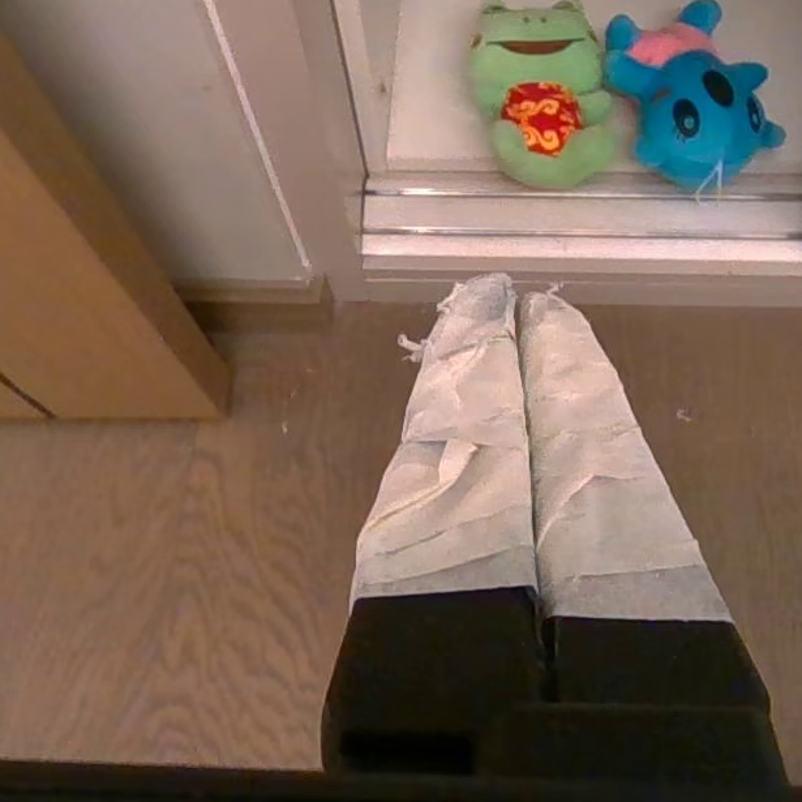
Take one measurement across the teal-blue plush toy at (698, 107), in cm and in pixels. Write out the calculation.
Actual span ≈ 15.1 cm
Edges: (666, 26), (728, 181)
Span in pixels = sqrt((728 - 666)^2 + (181 - 26)^2) = 167 px
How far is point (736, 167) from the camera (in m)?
0.73
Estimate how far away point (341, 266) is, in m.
0.77
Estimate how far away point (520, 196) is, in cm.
78.2
